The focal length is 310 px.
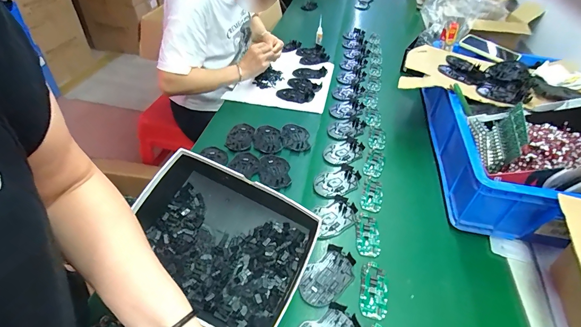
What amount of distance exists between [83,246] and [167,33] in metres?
0.66

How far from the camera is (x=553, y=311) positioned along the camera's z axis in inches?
20.53

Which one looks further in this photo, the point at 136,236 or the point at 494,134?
the point at 494,134

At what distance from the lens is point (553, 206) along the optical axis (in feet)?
1.73

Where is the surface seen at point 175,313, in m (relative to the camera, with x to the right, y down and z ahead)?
(-0.120, 0.157, 0.327)

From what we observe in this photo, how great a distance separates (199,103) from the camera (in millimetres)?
1068

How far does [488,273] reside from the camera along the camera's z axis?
0.57m

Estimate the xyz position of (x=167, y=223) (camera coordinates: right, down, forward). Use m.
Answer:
(-0.198, 0.096, 0.506)

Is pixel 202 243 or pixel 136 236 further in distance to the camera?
pixel 202 243

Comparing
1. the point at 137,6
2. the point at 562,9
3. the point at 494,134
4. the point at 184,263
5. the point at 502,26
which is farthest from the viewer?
the point at 137,6

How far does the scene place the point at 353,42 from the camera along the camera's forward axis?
127.2 centimetres

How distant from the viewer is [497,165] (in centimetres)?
60.3

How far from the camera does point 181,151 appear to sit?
48.5 cm

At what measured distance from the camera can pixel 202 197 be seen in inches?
21.14

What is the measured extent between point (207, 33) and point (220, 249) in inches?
25.21

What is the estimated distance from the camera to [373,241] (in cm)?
60.6

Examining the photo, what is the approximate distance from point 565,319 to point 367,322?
32.9cm

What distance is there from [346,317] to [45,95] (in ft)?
1.58

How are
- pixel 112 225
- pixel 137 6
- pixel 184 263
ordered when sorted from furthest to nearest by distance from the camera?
pixel 137 6 > pixel 184 263 > pixel 112 225

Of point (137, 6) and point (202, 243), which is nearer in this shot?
point (202, 243)

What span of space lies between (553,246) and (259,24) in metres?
1.03

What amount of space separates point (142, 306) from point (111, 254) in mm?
62

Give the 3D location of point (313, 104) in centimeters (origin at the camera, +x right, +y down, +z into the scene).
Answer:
(6.9, -17.7, 94.0)
